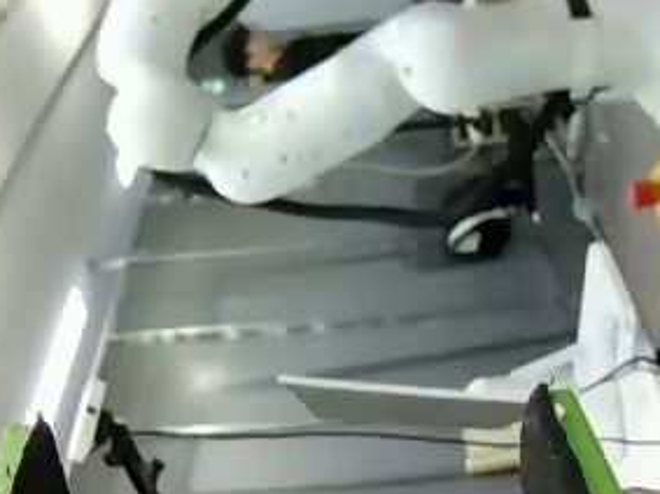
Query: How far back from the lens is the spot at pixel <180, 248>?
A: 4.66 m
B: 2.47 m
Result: A
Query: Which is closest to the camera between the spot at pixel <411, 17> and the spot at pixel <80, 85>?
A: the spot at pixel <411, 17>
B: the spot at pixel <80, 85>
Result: A
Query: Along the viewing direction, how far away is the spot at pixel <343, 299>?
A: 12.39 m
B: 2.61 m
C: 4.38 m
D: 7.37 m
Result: C
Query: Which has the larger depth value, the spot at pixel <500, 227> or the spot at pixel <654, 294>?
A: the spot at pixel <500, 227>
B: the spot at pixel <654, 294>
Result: A
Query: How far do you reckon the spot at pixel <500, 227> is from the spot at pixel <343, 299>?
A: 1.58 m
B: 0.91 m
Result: B
